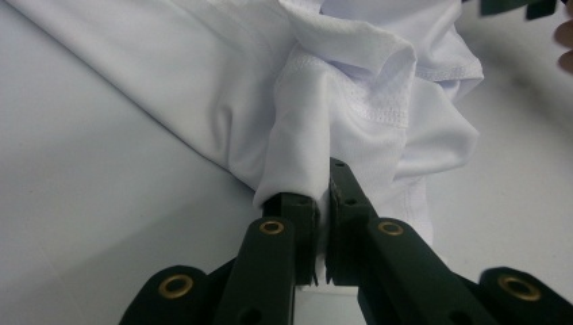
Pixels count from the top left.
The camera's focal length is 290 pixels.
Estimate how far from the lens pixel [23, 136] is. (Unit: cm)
10.8 cm.
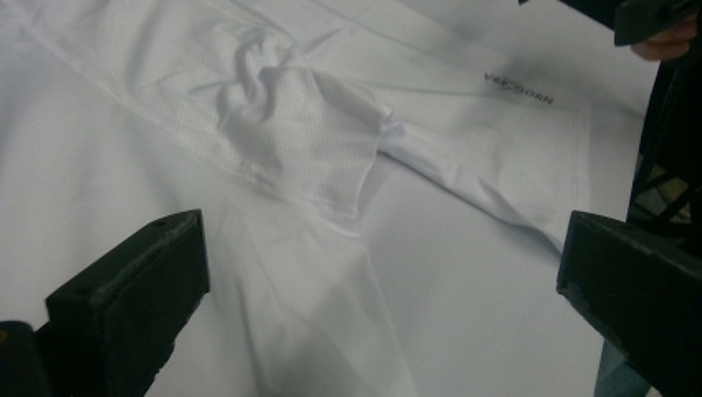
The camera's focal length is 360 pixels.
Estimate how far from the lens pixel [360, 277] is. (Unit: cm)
18.1 cm.
